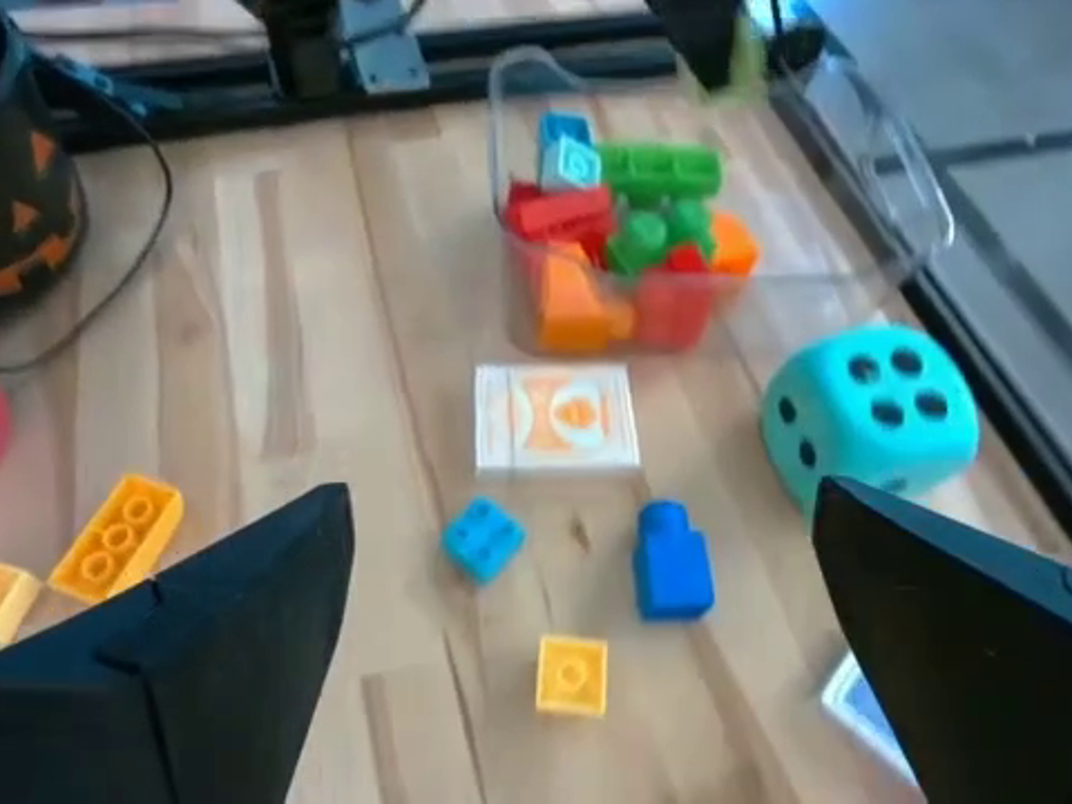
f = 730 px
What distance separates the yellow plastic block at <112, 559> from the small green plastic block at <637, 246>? 32.3 cm
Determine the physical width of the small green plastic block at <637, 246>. 3.4 cm
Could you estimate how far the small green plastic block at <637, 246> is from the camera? 42.2 cm
